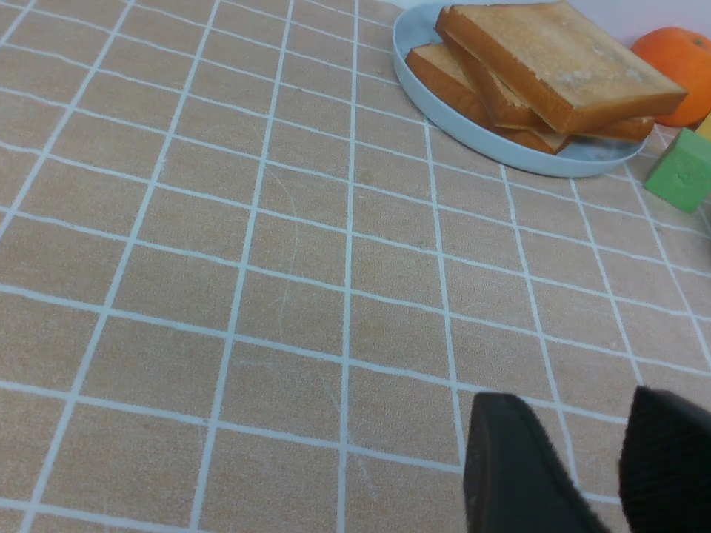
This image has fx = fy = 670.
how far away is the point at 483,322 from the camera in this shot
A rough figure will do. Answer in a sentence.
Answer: The camera is separated from the point at 483,322 by 31 centimetres.
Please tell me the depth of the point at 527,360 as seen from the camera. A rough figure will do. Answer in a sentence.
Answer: The point at 527,360 is at a depth of 31 centimetres.
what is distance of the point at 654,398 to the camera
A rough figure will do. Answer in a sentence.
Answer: The point at 654,398 lies at roughly 11 centimetres from the camera.
